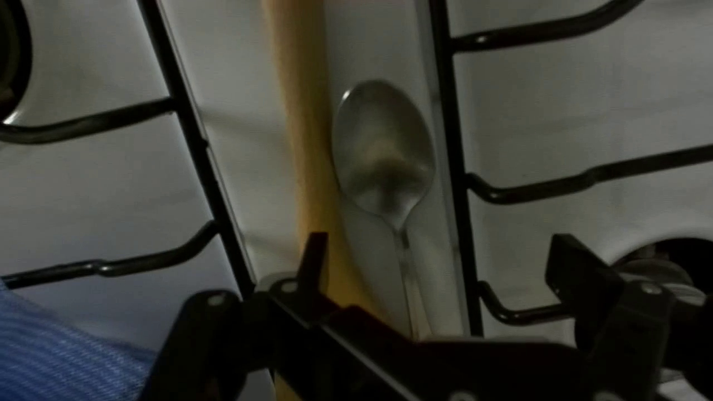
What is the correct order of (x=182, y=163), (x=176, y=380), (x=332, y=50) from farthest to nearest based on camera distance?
1. (x=182, y=163)
2. (x=332, y=50)
3. (x=176, y=380)

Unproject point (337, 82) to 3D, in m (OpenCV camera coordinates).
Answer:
(-0.010, -0.051, 0.172)

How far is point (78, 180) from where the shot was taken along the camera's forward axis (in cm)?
20.1

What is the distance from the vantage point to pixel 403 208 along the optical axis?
0.187 metres

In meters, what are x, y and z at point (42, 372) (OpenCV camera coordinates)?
(-0.143, 0.076, 0.183)

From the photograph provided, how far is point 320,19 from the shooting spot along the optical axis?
0.158m

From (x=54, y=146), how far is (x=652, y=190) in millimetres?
295

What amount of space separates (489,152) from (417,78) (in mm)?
53

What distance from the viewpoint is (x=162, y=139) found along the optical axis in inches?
7.56

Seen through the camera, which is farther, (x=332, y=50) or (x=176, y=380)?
(x=332, y=50)

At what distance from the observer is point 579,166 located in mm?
201

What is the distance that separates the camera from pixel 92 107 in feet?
0.629

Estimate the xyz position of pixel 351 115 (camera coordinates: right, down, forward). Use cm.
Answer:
(-0.3, -3.7, 17.1)

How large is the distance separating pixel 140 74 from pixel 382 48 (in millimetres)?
110

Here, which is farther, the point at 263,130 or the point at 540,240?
the point at 540,240

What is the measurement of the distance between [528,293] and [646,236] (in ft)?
0.222

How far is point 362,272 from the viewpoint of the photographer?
0.207 metres

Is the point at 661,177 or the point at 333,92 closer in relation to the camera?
the point at 333,92

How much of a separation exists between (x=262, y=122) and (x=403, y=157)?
64mm

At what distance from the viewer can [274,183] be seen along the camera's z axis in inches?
7.42

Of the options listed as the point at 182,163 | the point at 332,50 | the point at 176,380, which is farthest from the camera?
the point at 182,163

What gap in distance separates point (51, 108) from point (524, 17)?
22.0cm

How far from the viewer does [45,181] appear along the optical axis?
20.2 cm
